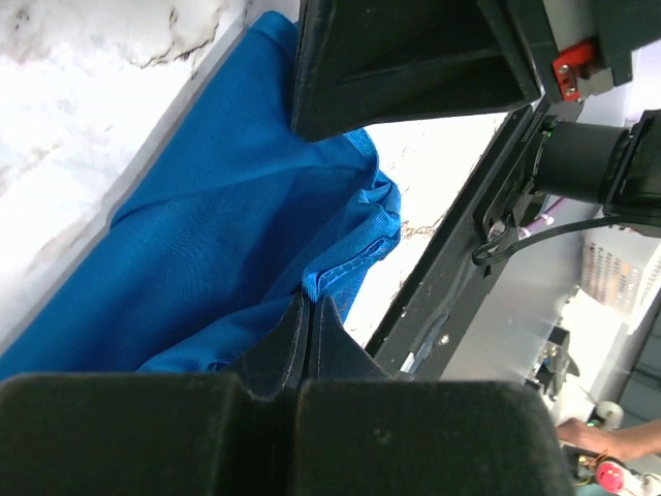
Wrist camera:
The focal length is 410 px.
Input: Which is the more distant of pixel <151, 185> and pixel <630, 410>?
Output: I think pixel <630, 410>.
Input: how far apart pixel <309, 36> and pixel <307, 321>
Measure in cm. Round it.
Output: About 7 cm, straight-line.
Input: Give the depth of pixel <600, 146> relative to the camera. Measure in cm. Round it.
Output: Maybe 31 cm.
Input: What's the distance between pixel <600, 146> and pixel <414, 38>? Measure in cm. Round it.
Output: They're about 28 cm apart.
